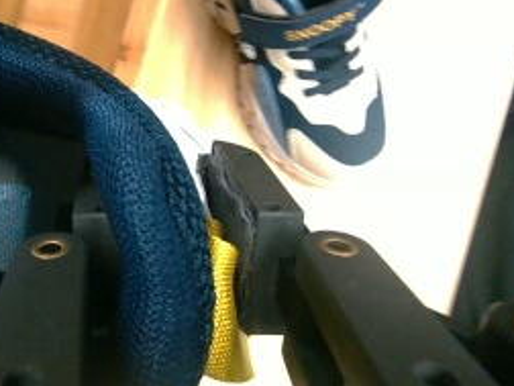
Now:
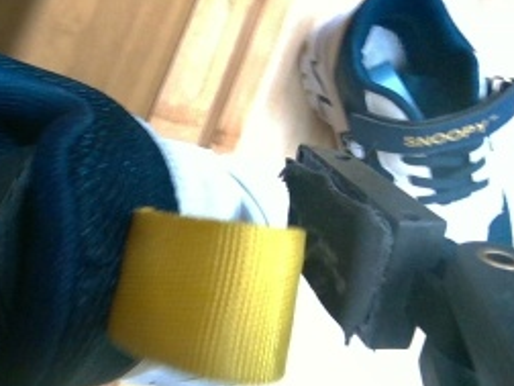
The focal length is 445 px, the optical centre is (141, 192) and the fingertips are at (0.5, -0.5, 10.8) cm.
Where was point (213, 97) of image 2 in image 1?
out of view
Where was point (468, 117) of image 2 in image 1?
[338, 6]
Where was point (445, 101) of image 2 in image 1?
out of view
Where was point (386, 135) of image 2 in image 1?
[270, 32]
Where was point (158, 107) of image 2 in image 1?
[26, 12]
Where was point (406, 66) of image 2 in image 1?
out of view
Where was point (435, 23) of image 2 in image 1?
out of view
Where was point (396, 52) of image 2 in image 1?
out of view
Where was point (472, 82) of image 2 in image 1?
out of view
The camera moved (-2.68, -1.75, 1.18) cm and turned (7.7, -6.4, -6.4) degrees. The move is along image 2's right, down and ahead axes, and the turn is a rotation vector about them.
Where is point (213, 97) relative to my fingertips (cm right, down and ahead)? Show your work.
Match in image 1: out of view, so can't triangulate
Estimated depth ~ 17.9 cm
Right of the camera = (x - centre x) * depth / focal length = (213 - 141) * 17.9 / 445 = 2.9 cm
Down from the camera = (y - centre y) * depth / focal length = (97 - 192) * 17.9 / 445 = -3.8 cm
Offset = (right, down, depth) - fingertips = (2.9, -3.8, 17.9) - (0.5, -0.5, 10.8) = (2.4, -3.3, 7.1) cm
Between the fingers? no
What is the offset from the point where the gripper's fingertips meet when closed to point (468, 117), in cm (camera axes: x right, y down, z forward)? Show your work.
Match in image 1: (338, 6)
Lens distortion: small
With the camera's turn undone = (338, 6) rotated by (-7.7, 6.4, 6.4) degrees = (407, 90)
Shift in x = 407 - 468 = -61 px
Pixels from centre = 407 - 141 = 266 px
Depth = (focal length * move right - pixels from centre * move ahead) / shift = (445 * (-2.68) - 266 * 1.18) / (-61) = (-1192.6 - 313.88) / (-61) = -1506.48 / (-61) = 24.7 cm
Right of the camera ~ 18.4 cm
Down from the camera ~ -4.2 cm
Offset = (right, down, depth) - fingertips = (18.4, -4.2, 24.7) - (0.5, -0.5, 10.8) = (17.9, -3.7, 13.9) cm
Between the fingers? no
